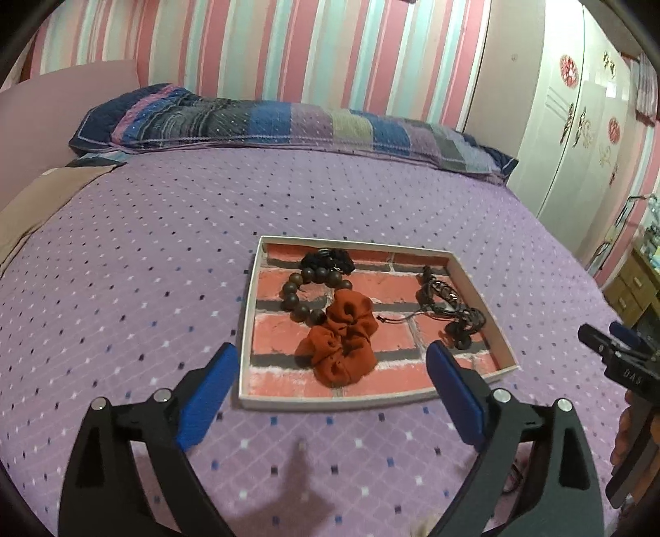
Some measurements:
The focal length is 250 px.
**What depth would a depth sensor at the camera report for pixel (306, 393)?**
Approx. 23.2 centimetres.

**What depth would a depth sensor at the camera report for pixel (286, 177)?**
Approx. 64.6 centimetres.

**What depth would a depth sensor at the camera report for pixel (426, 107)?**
Approx. 132.4 centimetres.

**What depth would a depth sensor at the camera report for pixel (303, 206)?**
Approx. 51.1 centimetres.

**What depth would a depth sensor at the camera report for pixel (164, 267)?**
Approx. 32.7 centimetres.

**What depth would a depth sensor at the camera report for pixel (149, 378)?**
Approx. 20.0 centimetres.

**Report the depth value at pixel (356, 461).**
Approx. 18.2 centimetres.

